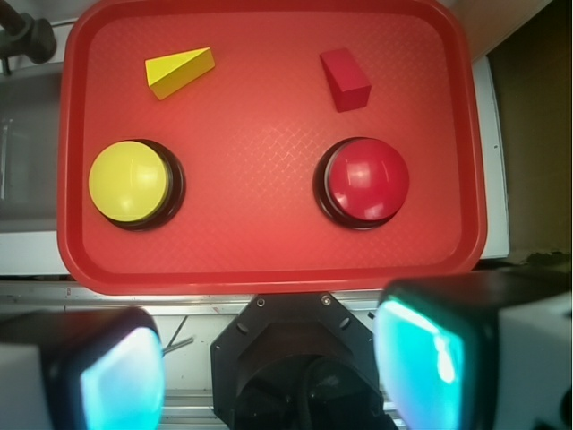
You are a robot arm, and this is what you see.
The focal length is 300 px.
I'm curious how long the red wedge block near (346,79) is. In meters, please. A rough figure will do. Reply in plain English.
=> A ruler laid along the red wedge block near (346,79) would read about 0.06 meters.
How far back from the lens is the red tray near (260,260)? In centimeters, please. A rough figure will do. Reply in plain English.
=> Relative to the camera, the red tray near (260,260) sits at a depth of 28 centimeters.
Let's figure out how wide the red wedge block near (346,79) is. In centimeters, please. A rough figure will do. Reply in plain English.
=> To fit around the red wedge block near (346,79), the fingers should spread 3 centimeters.
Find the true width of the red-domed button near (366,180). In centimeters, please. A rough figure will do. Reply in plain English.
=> Measured across, the red-domed button near (366,180) comes to 8 centimeters.
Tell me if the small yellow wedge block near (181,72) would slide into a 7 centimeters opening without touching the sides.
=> yes
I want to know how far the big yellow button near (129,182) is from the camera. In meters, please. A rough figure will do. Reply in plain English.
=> The big yellow button near (129,182) appears at a camera distance of 0.25 meters.
